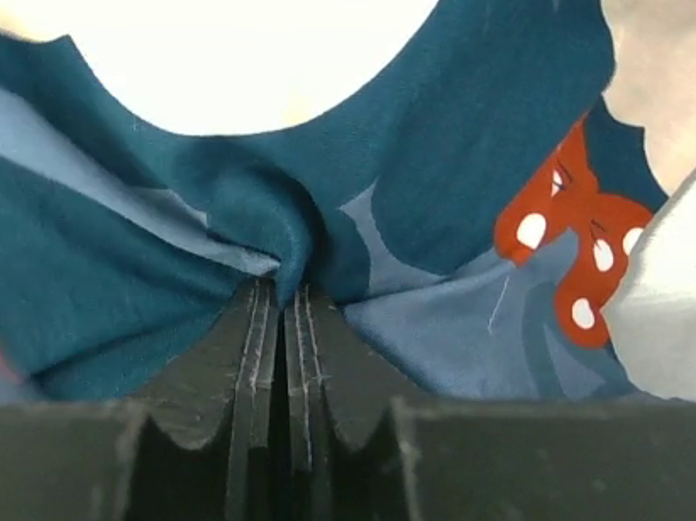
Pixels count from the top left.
Okay, the red polka-dot bow located at 613,215 versus the spot at 134,82: which one's closer to the camera? Answer: The spot at 134,82
am i right that the spot at 654,263 is further from camera than the spot at 204,158
Answer yes or no. Answer: Yes
What depth would a depth sensor at the camera report for the spot at 78,193 (centimeters)? No need to be exact. Answer: Approx. 16cm
What's the range from the camera to the spot at 452,318 (centimeters)? No need to be exact. Answer: Approx. 17cm
